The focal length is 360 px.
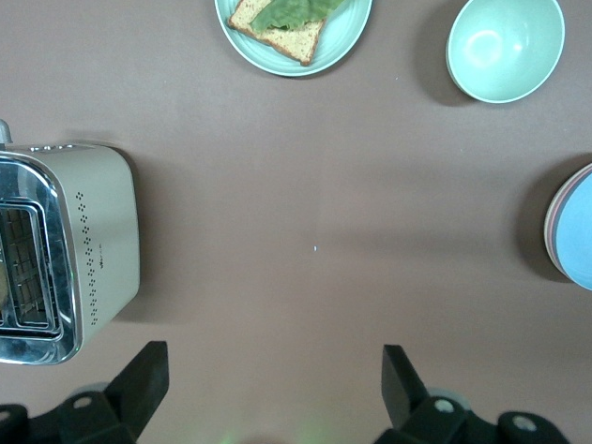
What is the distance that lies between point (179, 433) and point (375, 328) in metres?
0.412

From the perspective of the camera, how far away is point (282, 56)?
48.6cm

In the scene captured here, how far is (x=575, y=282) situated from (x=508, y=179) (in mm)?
174

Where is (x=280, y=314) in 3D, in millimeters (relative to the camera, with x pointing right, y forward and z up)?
(-24, 589, -150)

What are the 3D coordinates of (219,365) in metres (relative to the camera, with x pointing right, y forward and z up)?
(-0.132, 0.618, -0.247)

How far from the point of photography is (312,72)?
47.3cm

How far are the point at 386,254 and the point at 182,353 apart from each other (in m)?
0.380

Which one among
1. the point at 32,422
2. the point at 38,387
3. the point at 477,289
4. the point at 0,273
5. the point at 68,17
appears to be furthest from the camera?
the point at 38,387

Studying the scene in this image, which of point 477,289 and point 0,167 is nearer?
point 0,167

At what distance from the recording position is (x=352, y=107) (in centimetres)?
50.5

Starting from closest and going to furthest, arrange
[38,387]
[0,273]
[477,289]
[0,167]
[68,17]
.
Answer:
[0,167] → [0,273] → [68,17] → [477,289] → [38,387]

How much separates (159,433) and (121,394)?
26.41 inches

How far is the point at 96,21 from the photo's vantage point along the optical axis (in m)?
0.492

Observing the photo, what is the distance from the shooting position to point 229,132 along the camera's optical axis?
0.521m

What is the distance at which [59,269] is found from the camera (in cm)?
39.7

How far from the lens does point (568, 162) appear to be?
51.2cm

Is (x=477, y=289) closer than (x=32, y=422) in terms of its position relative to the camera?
No

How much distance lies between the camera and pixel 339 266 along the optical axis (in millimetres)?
564

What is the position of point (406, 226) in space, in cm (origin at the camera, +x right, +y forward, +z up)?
(16.6, 54.4, -0.6)

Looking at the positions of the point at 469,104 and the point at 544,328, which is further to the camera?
the point at 544,328

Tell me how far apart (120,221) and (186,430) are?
0.419 meters

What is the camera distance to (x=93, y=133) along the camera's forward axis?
20.82 inches

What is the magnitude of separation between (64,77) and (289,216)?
37.3 centimetres
